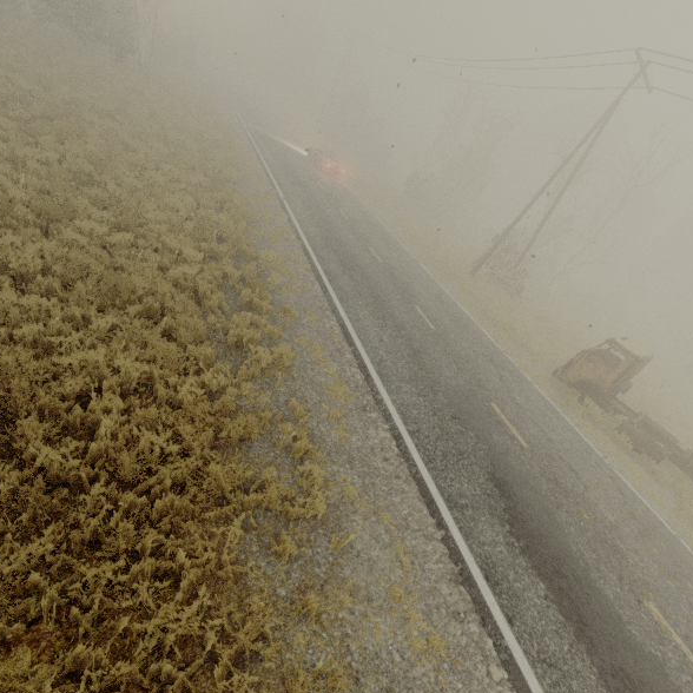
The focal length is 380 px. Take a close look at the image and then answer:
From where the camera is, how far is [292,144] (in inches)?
1328

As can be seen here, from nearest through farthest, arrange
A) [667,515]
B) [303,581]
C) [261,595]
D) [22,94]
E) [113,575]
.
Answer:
1. [113,575]
2. [261,595]
3. [303,581]
4. [667,515]
5. [22,94]

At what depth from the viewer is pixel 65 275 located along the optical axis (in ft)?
23.9

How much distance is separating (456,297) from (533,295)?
1082 centimetres

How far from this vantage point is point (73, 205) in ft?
29.4

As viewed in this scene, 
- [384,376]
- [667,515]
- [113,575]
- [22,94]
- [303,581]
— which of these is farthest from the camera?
[22,94]

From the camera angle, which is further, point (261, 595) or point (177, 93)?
point (177, 93)

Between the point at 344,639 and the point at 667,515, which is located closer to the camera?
the point at 344,639

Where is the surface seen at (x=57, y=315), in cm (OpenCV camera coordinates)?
(-497, -53, 642)

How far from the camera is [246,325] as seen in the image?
8.46 m

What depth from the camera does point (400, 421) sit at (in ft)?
26.5

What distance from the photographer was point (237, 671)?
370 cm

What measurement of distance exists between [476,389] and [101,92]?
22.3 meters

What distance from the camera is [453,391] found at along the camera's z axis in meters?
9.99

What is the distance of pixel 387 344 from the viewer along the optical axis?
10.6 m

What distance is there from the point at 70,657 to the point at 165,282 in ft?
22.5

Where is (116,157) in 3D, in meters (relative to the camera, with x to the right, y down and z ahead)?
(-8.06, -6.60, 13.27)

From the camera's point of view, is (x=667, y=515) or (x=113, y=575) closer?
(x=113, y=575)

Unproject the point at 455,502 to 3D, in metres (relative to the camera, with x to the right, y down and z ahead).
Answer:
(1.98, 2.85, 6.81)

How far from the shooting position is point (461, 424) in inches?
350

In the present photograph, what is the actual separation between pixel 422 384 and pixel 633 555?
552 cm

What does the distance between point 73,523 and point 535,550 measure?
7.12 m
